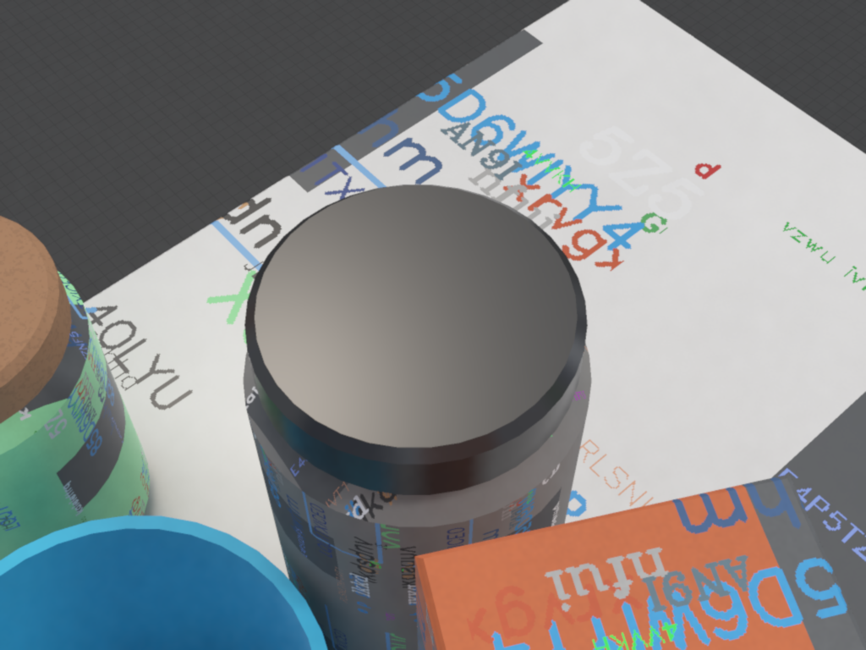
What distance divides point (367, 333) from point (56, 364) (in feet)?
0.326

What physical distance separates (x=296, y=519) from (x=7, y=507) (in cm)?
9.6

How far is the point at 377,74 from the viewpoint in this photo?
133.8 centimetres

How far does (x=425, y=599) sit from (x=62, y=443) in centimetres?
17.6

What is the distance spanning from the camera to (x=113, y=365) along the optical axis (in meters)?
0.377

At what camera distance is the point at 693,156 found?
0.427 metres

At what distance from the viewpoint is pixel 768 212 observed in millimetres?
412

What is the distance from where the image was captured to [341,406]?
199 mm

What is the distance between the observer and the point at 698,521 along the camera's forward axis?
0.437ft

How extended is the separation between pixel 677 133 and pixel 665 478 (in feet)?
0.464

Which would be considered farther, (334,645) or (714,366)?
(714,366)

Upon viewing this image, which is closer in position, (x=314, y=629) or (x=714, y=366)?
(x=314, y=629)

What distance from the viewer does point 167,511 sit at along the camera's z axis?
348mm

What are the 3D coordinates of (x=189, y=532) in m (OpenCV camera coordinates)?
(-0.051, 0.043, 0.250)

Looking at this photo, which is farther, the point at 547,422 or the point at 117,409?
the point at 117,409

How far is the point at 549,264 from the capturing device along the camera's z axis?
216 millimetres

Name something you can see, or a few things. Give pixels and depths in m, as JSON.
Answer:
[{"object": "jar", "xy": [410, 393], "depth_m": 0.200}]

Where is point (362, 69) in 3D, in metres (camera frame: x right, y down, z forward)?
(-0.079, -0.287, 1.342)
